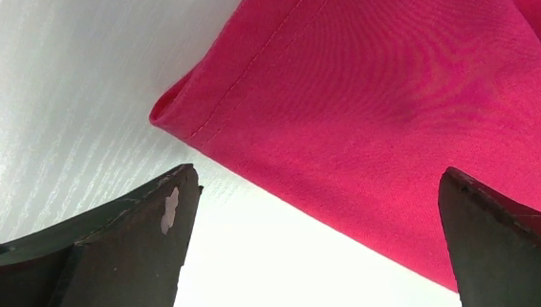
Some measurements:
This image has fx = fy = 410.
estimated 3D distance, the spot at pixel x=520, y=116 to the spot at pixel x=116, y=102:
160 millimetres
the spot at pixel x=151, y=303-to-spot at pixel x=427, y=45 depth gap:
26 millimetres
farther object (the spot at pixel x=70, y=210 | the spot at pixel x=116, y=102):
the spot at pixel x=70, y=210
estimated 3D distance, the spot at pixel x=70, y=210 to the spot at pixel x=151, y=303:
75 millimetres
